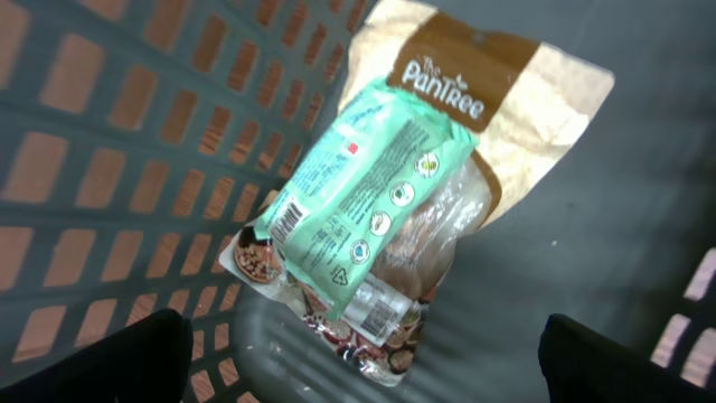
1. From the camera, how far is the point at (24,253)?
The image puts the point at (24,253) at a depth of 13.8 cm.
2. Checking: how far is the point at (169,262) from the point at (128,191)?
In the real scene, the point at (169,262) and the point at (128,191) are separated by 5.3 cm, point to point.
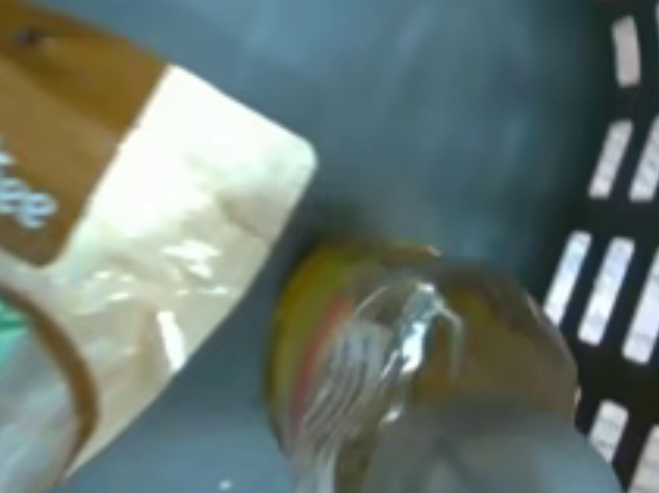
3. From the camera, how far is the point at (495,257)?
The image puts the point at (495,257) at a depth of 28.8 cm.
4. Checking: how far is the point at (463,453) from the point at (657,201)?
In the real scene, the point at (463,453) and the point at (657,201) are separated by 12.9 cm, point to point.
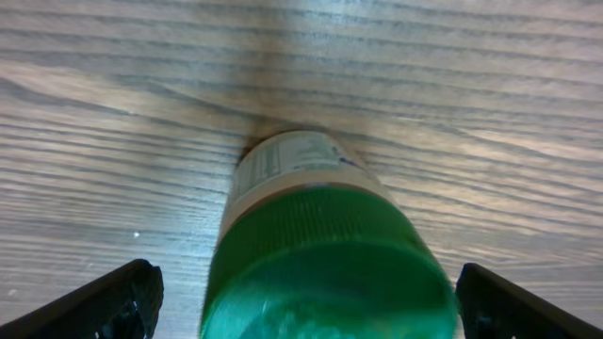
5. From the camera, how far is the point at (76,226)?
The image puts the point at (76,226) at a depth of 14.8 cm.
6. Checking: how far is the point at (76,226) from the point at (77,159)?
In the real scene, the point at (76,226) and the point at (77,159) are separated by 3.6 cm, point to point.
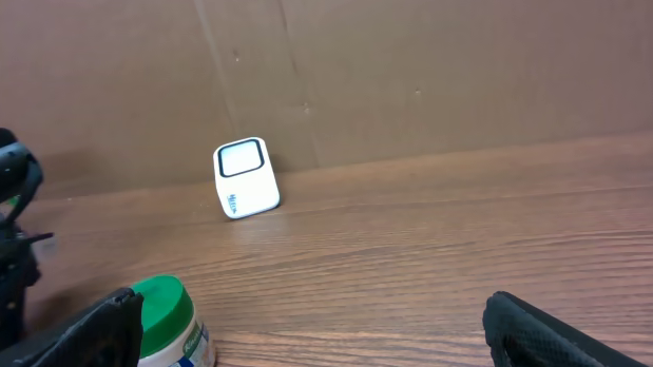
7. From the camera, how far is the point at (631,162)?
The image puts the point at (631,162) at a depth of 45.6 cm.
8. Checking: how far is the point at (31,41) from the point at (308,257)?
In the real scene, the point at (31,41) and the point at (308,257) are separated by 70.7 cm, point to point.
